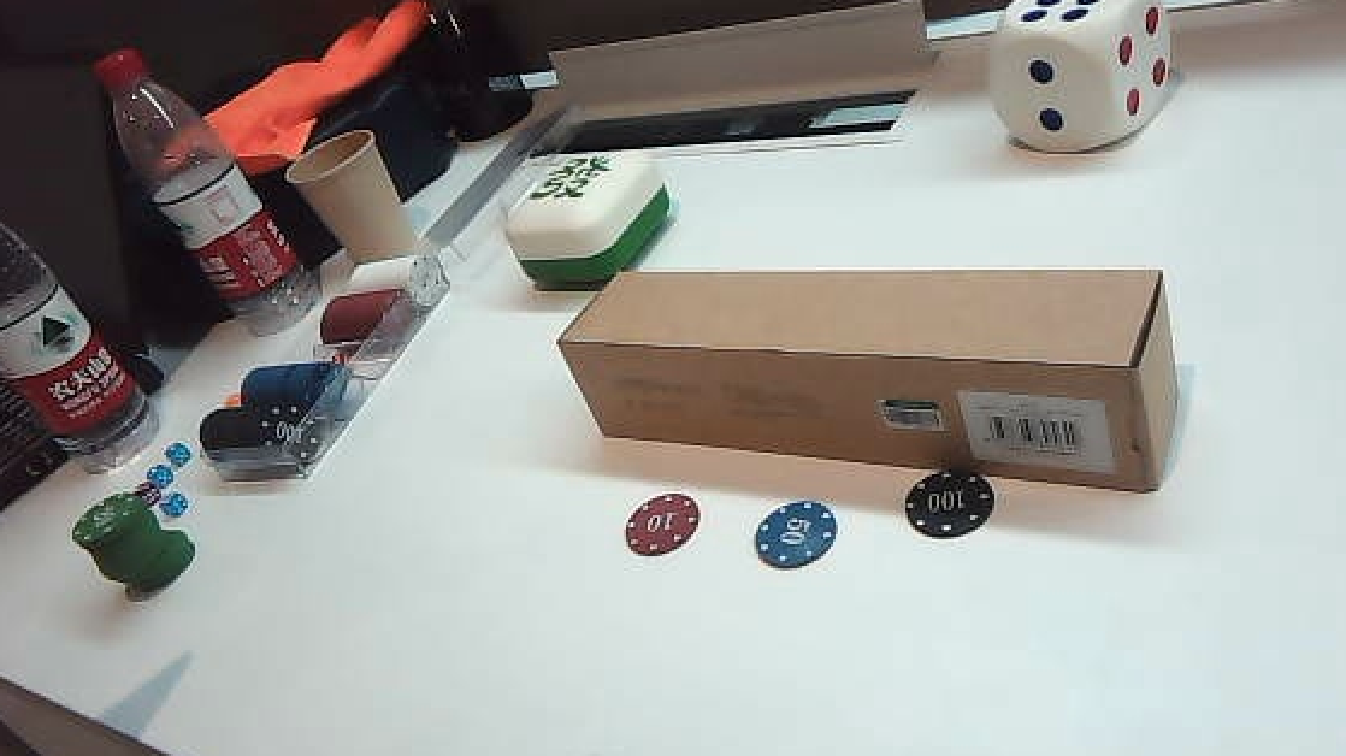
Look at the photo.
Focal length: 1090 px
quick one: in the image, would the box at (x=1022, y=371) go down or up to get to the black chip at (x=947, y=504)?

Down

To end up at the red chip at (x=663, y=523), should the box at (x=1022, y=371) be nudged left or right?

Left

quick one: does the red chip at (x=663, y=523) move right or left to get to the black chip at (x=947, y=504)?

Right

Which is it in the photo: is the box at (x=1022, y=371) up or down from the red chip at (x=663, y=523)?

Up

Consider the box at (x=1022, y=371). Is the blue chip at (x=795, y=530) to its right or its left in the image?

Left

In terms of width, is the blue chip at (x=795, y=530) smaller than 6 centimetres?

Yes

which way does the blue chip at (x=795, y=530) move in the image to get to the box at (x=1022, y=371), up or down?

Up

